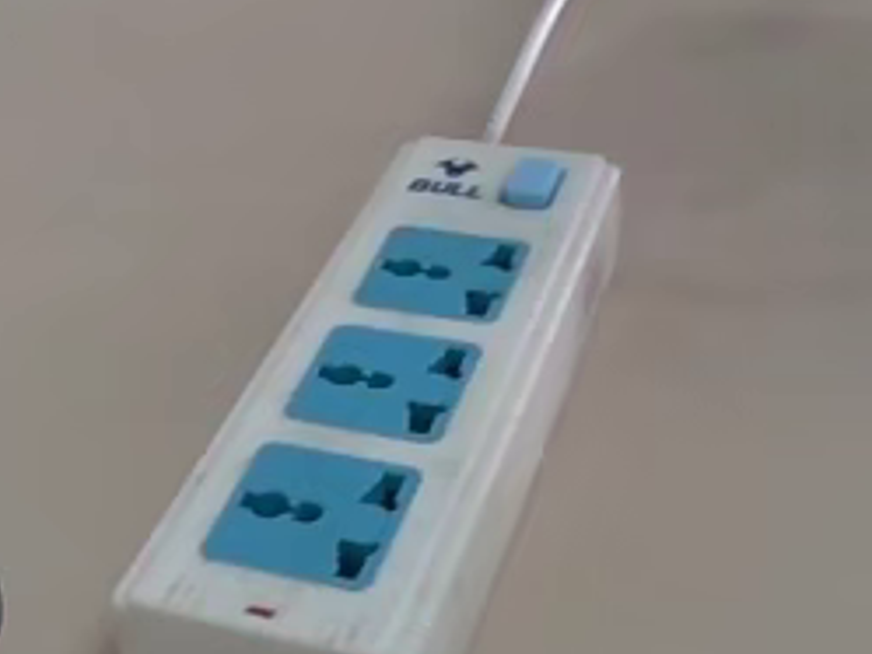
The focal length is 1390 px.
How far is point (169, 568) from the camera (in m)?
0.25
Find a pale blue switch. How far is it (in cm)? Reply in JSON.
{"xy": [534, 187], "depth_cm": 31.7}
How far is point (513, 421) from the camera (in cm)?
26.7
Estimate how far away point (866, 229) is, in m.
0.36
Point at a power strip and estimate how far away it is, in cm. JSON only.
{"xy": [299, 606], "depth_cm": 23.8}
